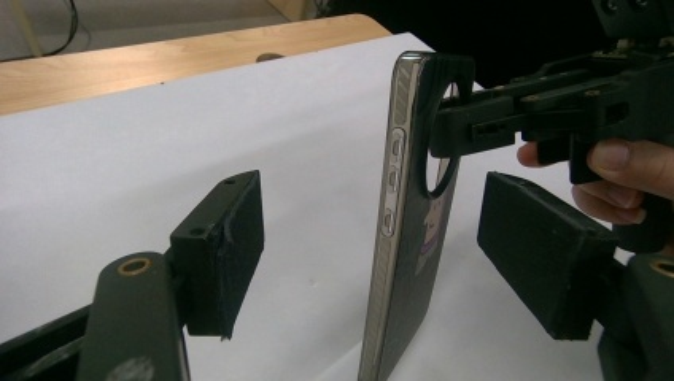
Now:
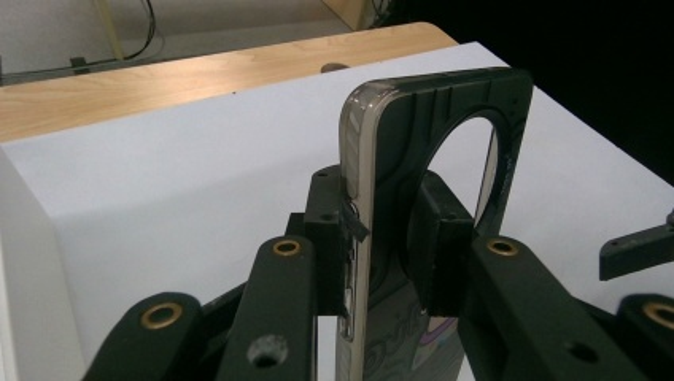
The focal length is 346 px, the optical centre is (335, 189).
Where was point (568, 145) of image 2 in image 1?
hidden
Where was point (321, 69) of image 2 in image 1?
[257, 58]
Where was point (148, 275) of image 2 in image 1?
[67, 276]
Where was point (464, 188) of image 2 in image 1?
hidden
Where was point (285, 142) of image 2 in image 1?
[219, 131]
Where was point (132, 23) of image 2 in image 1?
[51, 16]
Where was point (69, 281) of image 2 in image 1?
out of view
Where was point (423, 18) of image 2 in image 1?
[359, 10]
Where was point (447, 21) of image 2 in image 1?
[386, 16]
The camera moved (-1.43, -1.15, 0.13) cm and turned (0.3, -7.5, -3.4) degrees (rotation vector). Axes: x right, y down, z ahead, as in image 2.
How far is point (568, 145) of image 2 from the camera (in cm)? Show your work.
Match in image 1: hidden, so can't triangulate
Depth by eye ≈ 41.2 cm
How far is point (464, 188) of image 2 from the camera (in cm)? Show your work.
Match in image 1: hidden, so can't triangulate
Depth by eye ≈ 33.6 cm
